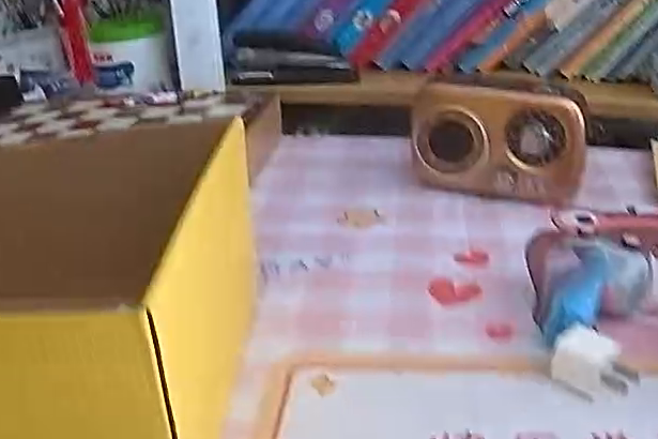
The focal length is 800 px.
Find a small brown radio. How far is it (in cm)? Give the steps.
Position in the image: (508, 139)
Edge pixels: (496, 195), (501, 80)
Size in pixels = √((501 − 496)² + (195 − 80)²) = 115 px
Physical size ≈ 9.0 cm
Depth = focal length × physical size ÷ size in pixels = 800 × 9.0 ÷ 115 = 62.6 cm
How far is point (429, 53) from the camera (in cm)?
79.1
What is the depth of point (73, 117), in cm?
73.7
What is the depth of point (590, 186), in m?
0.632
